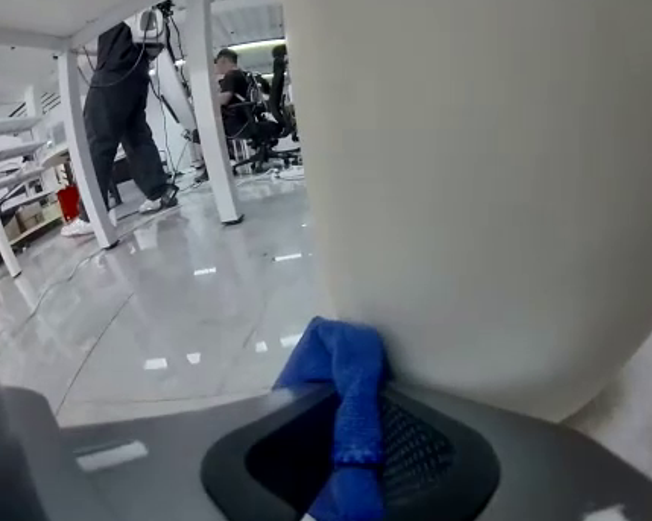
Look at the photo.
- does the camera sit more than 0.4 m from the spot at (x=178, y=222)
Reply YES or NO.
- YES.
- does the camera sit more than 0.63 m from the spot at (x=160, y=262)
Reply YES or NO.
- NO.
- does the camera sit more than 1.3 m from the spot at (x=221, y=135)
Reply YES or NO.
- NO.
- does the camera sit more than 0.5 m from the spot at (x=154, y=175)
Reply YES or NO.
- YES.
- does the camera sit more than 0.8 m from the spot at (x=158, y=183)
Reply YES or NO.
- YES.
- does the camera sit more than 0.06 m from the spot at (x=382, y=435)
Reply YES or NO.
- YES.
